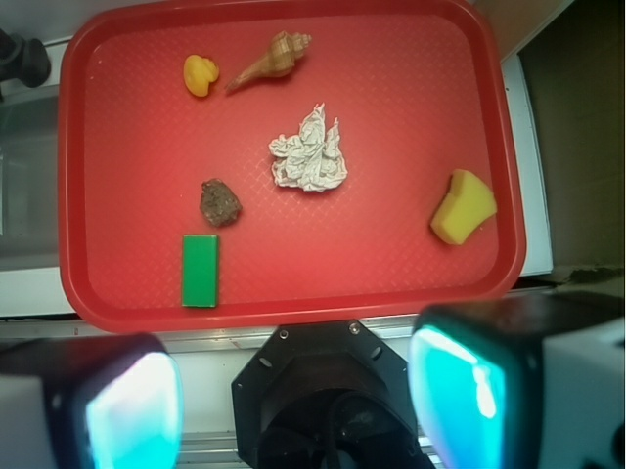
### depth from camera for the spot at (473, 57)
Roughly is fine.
Looking through the camera, the spot at (473, 57) is about 33 centimetres away.

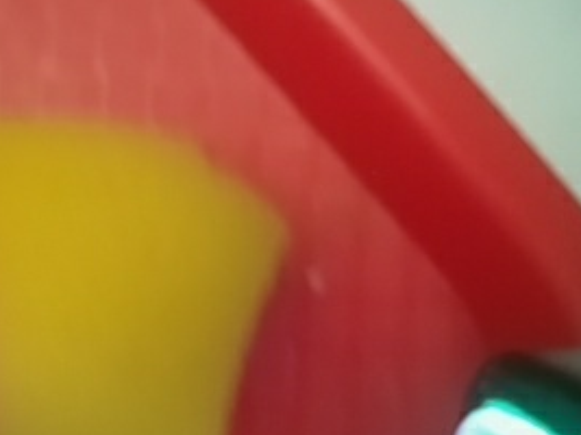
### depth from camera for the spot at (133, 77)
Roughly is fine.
Looking through the camera, the spot at (133, 77) is about 13 centimetres away.

